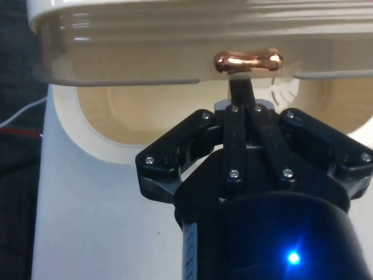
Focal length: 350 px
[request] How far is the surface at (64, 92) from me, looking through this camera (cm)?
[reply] The camera is separated from the surface at (64, 92) by 34.8 cm.
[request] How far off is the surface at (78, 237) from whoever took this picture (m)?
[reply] In camera coordinates, the surface at (78, 237) has a depth of 0.519 m.
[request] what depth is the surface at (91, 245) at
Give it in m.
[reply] Seen from the camera, the surface at (91, 245) lies at a depth of 0.520 m.
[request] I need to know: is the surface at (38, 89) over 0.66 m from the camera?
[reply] yes
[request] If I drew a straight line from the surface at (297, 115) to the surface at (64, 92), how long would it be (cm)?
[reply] The vector from the surface at (297, 115) to the surface at (64, 92) has a length of 24.6 cm.
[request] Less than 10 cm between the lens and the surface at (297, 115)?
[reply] no
